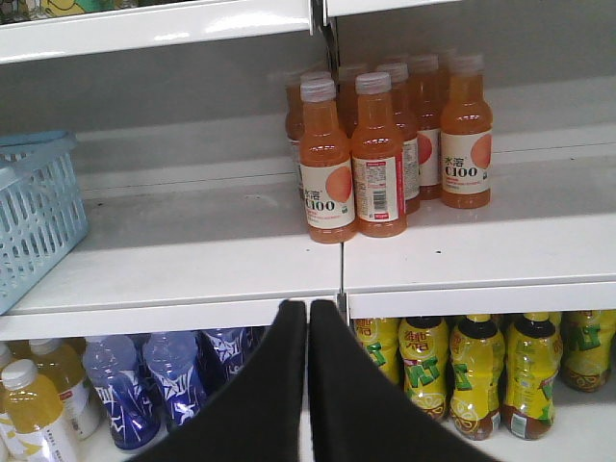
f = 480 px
less depth (point (254, 432) vs point (146, 21))	Point (254, 432)
point (415, 128) depth (from camera)	61.1 centimeters
distant one of point (303, 363), point (533, 388)	Point (533, 388)
Distance (point (415, 128), point (478, 247))	17.3 centimeters
camera depth of point (478, 247)	54.6 centimeters
point (347, 96) observed depth	59.6 centimeters
